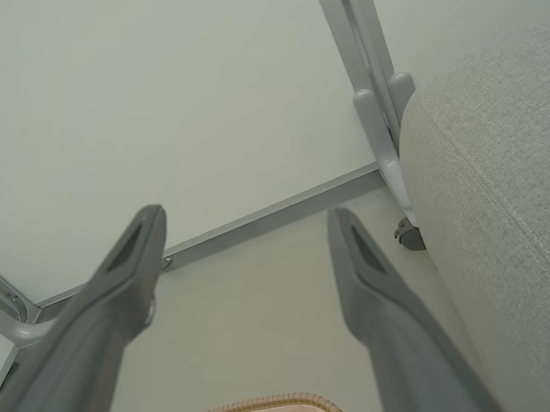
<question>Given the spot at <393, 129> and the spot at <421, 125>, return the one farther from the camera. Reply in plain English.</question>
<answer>The spot at <393, 129> is deeper.</answer>
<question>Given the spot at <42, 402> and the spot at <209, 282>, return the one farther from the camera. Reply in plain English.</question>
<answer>The spot at <209, 282> is deeper.</answer>
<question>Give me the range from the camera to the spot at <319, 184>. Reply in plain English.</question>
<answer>It's roughly 873 mm from the lens.</answer>
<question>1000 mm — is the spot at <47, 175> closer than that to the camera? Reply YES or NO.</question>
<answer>YES</answer>
